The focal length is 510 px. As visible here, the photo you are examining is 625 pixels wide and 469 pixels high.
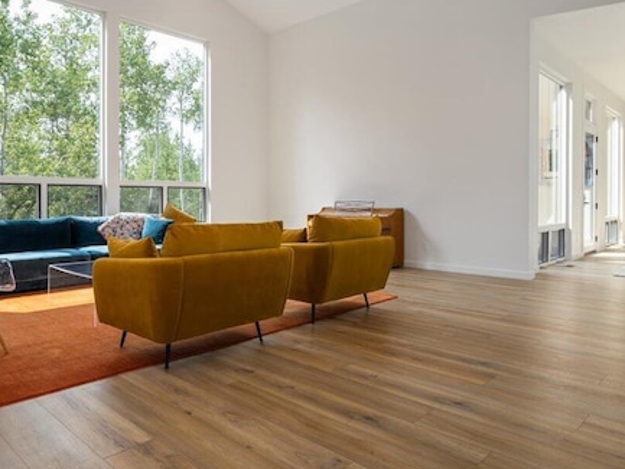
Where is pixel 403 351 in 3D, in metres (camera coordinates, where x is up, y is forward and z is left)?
(-0.75, 3.35, -0.58)

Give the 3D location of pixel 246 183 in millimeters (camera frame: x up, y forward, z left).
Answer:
(888, 8816, 1164)

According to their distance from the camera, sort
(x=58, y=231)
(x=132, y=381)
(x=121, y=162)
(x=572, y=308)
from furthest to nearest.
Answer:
1. (x=121, y=162)
2. (x=58, y=231)
3. (x=572, y=308)
4. (x=132, y=381)

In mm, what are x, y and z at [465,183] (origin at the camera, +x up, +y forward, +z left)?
(657, 6584, -1961)

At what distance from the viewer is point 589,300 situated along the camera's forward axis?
5008 millimetres

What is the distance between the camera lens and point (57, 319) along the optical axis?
4088 millimetres

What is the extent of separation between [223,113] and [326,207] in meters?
2.34

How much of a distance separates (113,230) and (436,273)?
4.07 meters

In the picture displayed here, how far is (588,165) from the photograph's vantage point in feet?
29.3

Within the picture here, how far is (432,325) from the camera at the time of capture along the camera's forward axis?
13.2 feet

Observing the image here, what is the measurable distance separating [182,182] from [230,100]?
1692 mm

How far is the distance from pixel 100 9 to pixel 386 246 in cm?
514

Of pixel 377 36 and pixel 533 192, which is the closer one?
pixel 533 192

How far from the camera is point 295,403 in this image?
2.50 meters

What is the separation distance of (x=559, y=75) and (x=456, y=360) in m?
5.82

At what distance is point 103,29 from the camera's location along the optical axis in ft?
22.1

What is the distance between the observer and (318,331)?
12.6ft

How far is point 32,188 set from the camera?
6141 mm

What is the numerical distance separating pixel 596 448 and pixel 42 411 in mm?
2389

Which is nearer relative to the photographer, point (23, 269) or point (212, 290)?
point (212, 290)

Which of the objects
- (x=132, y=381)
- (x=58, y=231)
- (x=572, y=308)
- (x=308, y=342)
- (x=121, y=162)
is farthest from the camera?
(x=121, y=162)

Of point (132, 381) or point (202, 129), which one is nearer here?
point (132, 381)

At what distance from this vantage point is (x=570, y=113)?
781cm
